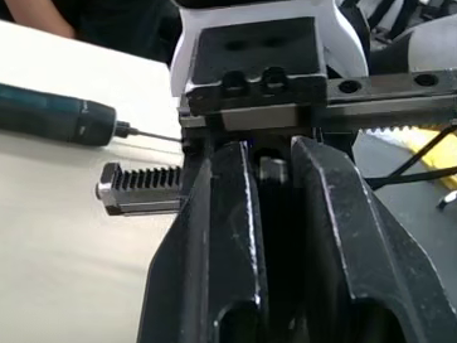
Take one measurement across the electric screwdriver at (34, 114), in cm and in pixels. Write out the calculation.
Actual size ≈ 3.4 cm
Opposite edges: (31, 134), (38, 93)
Size in pixels = √((38 - 31)² + (134 - 93)²) = 42 px
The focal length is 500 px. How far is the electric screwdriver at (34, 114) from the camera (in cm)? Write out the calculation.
Distance = focal length × actual size / size in pixels = 500 × 3.4 / 42 = 40.5 cm
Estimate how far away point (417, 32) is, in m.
0.327
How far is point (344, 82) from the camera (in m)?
0.133
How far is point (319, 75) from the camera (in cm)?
12.2
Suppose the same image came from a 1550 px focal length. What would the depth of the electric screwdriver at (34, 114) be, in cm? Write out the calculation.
Distance = focal length × actual size / size in pixels = 1550 × 3.4 / 42 = 125.5 cm
